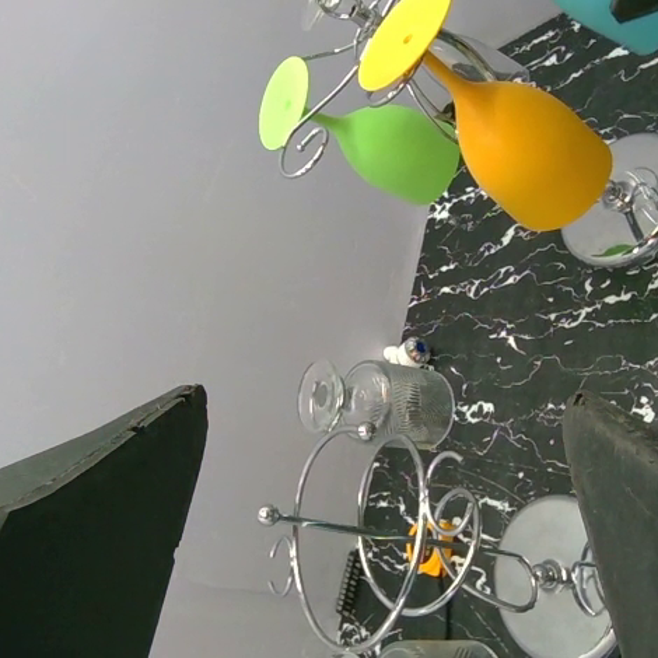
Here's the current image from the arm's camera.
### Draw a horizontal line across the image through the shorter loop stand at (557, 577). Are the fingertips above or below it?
Above.

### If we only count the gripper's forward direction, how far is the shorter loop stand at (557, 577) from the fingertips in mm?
85mm.

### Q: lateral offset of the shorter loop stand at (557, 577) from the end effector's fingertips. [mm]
146mm right.

